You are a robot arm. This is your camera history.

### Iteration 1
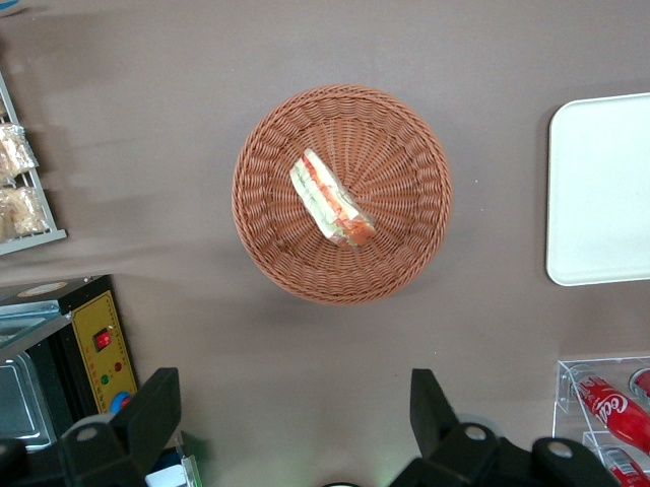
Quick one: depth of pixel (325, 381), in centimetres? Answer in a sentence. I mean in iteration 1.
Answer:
The distance from the camera to pixel (325, 381) comes out to 65.0 cm.
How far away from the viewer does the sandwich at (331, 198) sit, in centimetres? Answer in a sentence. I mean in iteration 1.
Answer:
The sandwich at (331, 198) is at a depth of 47.6 cm.

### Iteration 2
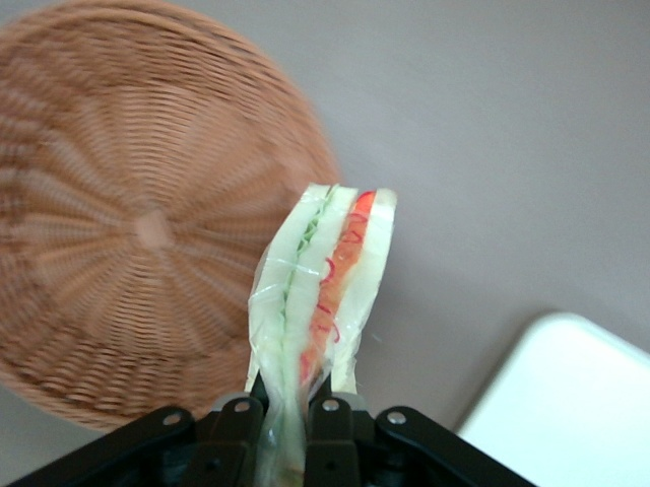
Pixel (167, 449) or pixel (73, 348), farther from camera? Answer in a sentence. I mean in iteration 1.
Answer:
Of the two, pixel (167, 449) and pixel (73, 348), the farther is pixel (167, 449).

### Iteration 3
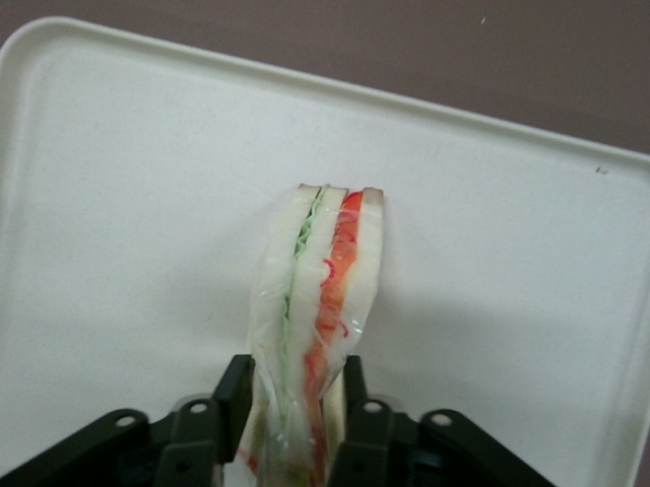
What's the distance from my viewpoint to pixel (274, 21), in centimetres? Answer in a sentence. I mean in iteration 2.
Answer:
Pixel (274, 21) is at a depth of 29.1 cm.
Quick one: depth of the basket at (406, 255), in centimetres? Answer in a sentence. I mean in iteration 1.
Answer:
The camera is separated from the basket at (406, 255) by 56.2 cm.
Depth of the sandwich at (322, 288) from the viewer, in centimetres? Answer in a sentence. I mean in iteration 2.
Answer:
As far as I can tell, the sandwich at (322, 288) is 14.5 cm from the camera.
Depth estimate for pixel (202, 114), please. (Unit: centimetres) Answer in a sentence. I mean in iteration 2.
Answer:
The photo places pixel (202, 114) at a depth of 29.0 cm.
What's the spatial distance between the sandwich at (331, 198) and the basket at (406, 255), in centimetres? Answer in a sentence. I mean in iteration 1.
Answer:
The sandwich at (331, 198) and the basket at (406, 255) sit about 15.5 cm from each other.
